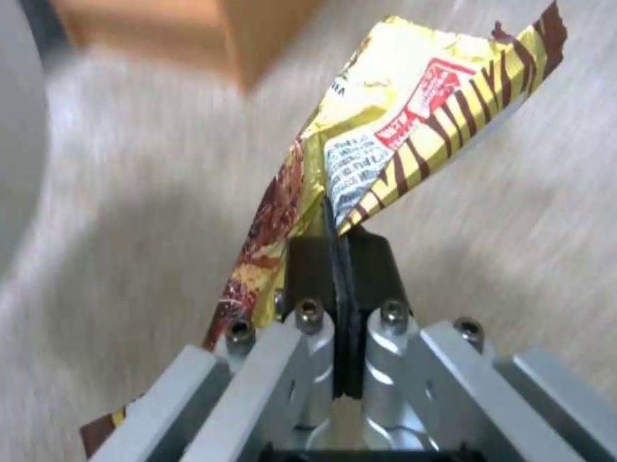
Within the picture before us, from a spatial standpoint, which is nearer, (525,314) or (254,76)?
(525,314)

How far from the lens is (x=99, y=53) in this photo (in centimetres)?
47.6

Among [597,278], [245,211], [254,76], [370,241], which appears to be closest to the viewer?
[370,241]

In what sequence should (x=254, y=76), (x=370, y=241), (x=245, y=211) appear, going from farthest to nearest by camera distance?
(x=254, y=76)
(x=245, y=211)
(x=370, y=241)

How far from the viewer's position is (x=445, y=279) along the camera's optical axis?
17.6 centimetres

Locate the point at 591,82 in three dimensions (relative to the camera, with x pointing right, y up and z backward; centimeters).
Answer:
(19.7, 7.8, -23.4)

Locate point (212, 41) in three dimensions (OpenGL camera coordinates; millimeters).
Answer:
(-101, 149, -352)

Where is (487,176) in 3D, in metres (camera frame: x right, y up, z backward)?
(0.111, 0.025, -0.208)

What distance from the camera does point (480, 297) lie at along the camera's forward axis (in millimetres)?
168

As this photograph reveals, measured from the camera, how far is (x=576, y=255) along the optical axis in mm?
170

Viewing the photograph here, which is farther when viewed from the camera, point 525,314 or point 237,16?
point 237,16

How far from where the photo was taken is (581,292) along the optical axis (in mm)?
166

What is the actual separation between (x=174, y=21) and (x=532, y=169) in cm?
36.0

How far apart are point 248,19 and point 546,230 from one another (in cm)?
31.2

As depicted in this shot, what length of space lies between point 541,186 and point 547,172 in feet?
0.036

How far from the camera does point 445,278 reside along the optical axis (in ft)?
0.578

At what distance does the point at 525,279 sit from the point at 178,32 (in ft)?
1.228

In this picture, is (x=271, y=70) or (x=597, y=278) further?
(x=271, y=70)

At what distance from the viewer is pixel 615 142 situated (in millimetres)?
201

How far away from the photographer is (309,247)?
121 millimetres

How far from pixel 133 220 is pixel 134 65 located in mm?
228

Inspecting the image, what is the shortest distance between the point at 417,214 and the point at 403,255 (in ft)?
0.080

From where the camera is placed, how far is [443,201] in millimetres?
204
